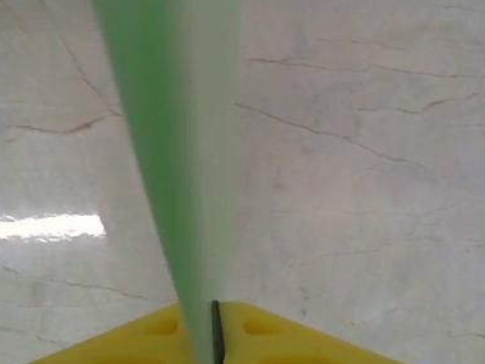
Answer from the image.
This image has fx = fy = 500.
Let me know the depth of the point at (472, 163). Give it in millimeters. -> 232 mm
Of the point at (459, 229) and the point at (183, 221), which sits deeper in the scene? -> the point at (459, 229)
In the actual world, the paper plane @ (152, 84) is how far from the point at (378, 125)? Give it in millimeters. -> 91 mm
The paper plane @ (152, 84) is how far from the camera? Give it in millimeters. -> 175 mm
